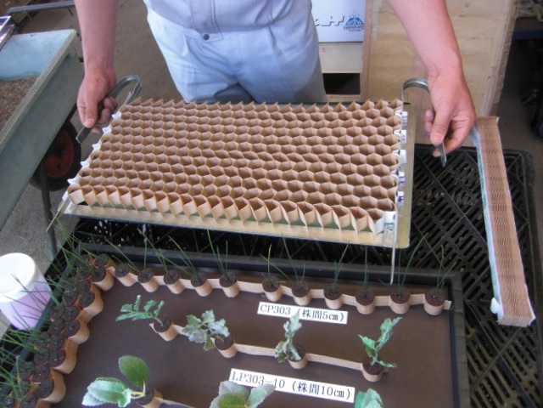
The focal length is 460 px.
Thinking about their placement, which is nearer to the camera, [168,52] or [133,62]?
[168,52]

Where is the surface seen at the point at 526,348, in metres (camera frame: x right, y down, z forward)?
(0.40, 0.23, 0.72)

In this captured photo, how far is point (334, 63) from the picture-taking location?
6.70 feet

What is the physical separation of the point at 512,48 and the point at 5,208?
2.46 meters

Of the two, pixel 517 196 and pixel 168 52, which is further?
pixel 168 52

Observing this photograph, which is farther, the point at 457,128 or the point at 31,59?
the point at 31,59

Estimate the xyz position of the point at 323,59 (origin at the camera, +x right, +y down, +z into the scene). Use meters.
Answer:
(0.23, -0.64, 2.03)

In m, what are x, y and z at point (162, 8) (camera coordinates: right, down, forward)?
(-0.25, -0.46, 1.06)

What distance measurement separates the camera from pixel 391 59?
177 cm

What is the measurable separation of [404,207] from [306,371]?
0.33 metres

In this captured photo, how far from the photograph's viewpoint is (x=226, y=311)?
0.83 meters

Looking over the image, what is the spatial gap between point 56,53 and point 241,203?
1.16 m

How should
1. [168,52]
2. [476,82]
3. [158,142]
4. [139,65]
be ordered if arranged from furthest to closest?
[139,65] > [476,82] > [168,52] > [158,142]

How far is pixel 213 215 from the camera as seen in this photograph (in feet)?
2.86

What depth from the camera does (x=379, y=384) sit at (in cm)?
70

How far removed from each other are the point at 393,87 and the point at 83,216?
1356 mm

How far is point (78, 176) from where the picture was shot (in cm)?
97

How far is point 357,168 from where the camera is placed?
86cm

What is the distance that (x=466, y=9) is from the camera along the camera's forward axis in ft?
5.15

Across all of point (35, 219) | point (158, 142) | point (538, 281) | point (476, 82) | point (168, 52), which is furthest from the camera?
point (35, 219)

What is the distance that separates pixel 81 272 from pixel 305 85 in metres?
0.74

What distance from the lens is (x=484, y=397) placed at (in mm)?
681

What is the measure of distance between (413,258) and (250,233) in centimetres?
31
